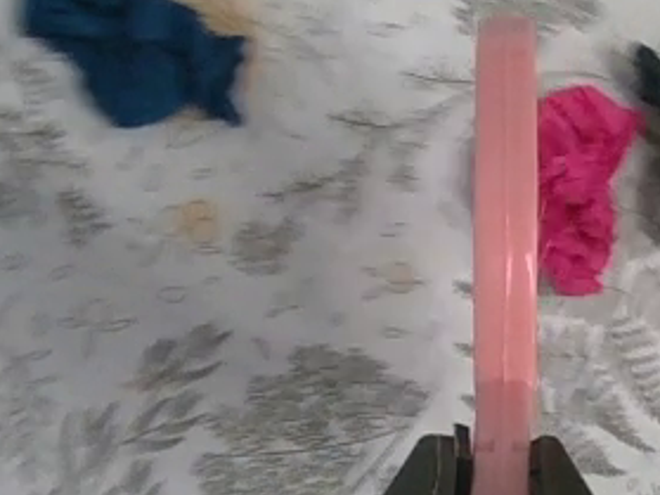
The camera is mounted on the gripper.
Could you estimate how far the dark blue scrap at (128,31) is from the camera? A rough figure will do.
311 millimeters
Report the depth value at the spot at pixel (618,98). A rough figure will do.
326 millimeters
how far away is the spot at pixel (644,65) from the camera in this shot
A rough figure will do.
314 millimeters
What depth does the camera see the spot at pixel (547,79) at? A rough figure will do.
326 millimeters
